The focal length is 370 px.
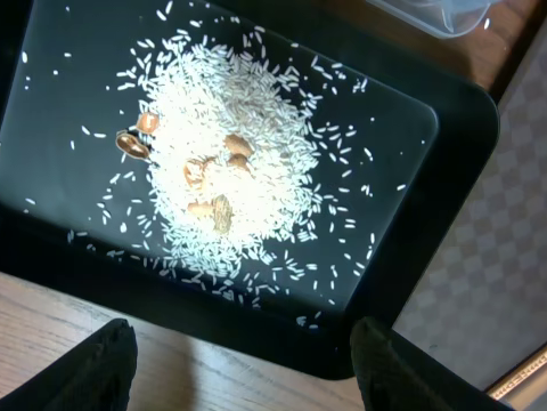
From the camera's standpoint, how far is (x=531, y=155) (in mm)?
253

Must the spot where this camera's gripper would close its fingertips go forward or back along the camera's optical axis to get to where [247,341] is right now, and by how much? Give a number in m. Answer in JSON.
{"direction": "forward", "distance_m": 0.135}

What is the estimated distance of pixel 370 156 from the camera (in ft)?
0.782

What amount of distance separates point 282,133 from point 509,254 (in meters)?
0.182

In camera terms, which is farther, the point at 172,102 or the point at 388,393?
the point at 172,102

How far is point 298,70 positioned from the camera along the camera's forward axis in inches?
8.60

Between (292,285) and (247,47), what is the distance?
0.154 metres

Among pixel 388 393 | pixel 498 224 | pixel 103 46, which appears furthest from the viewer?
pixel 498 224

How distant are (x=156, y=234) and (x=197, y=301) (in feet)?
0.170

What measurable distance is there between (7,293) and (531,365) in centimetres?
38.4

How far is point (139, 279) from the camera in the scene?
0.766 ft

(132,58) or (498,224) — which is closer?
(132,58)

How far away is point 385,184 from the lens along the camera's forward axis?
0.244m

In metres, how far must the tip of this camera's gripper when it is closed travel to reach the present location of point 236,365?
0.193

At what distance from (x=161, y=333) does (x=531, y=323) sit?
27.0cm

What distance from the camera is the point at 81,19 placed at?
196mm

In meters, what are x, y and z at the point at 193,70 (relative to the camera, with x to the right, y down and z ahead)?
(-0.047, -0.078, 0.210)

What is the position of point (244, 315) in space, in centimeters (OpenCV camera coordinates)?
(-2.0, 7.5, 25.0)

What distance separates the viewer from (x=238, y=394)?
10.84 inches

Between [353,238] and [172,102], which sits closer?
[172,102]

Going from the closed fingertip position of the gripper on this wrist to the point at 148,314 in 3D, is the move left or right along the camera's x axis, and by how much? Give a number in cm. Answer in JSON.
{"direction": "left", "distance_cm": 6.5}

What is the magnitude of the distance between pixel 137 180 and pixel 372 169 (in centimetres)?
14.7

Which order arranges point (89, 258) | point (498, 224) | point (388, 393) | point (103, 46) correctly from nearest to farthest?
point (388, 393)
point (103, 46)
point (89, 258)
point (498, 224)

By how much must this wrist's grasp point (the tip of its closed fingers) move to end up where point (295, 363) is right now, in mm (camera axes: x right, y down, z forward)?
(23, 63, 134)

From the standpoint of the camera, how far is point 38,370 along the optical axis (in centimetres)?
24.9

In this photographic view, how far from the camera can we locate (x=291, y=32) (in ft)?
0.688

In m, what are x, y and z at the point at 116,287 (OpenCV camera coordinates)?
(-0.097, 0.050, 0.220)
